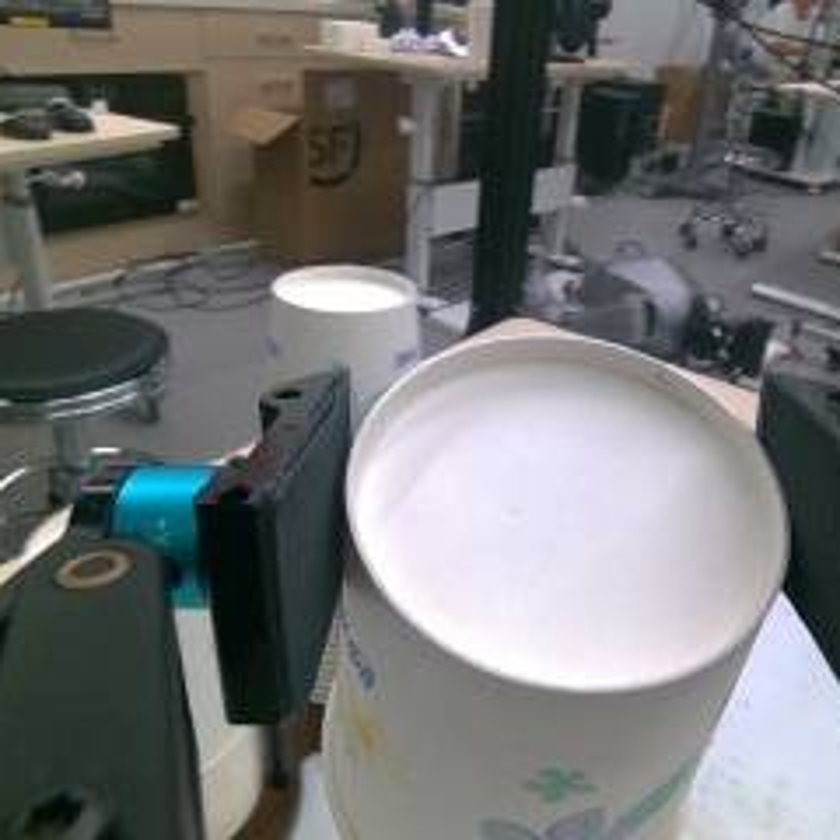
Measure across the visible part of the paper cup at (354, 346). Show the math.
True span ≈ 5.3 cm
Endpoints: (271, 346), (418, 346)
Span in the image = 418 − 271 = 147 px
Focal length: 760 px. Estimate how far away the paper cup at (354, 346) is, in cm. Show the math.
Distance = focal length × true span ÷ span in the image = 760 × 5.3 ÷ 147 = 27.4 cm
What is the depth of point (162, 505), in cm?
8.1
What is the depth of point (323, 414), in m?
0.090
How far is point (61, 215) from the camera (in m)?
2.311
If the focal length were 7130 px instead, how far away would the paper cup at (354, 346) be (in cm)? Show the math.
Distance = focal length × true span ÷ span in the image = 7130 × 5.3 ÷ 147 = 257.1 cm
